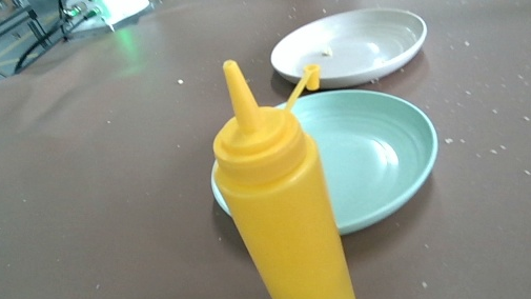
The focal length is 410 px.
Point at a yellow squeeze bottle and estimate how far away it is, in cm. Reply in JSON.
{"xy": [269, 177], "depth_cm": 16.0}
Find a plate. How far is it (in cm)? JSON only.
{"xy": [376, 140], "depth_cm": 38.3}
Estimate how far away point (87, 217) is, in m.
0.423
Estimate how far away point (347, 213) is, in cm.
32.1
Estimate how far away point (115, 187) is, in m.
0.452
